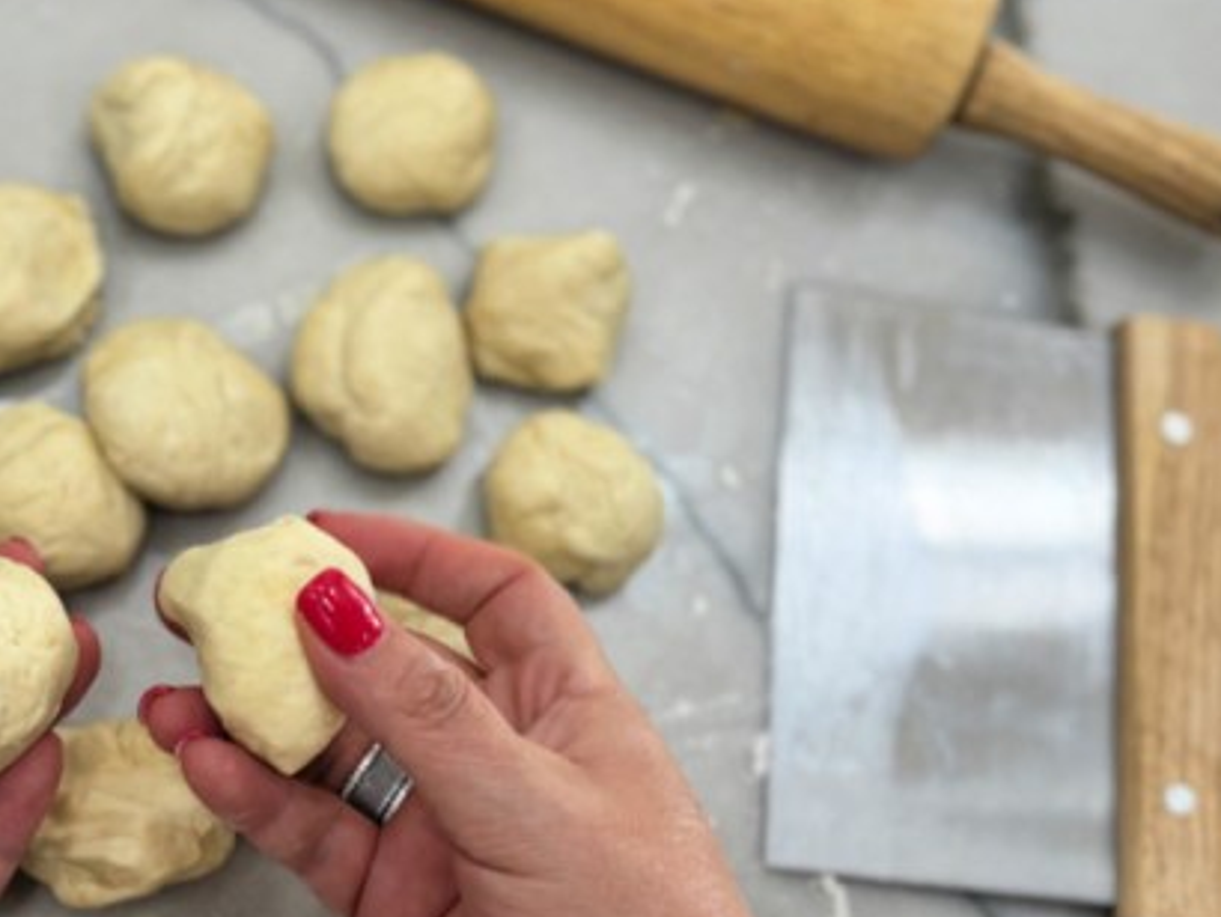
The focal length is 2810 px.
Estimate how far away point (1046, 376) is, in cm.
70.7
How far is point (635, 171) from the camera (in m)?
0.738
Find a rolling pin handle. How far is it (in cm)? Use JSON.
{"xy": [1139, 150], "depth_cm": 70.6}
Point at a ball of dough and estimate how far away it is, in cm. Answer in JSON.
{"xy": [260, 635], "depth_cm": 59.0}
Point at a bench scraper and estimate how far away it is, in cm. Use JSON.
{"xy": [1014, 608], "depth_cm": 68.5}
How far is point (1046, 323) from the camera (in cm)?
72.6
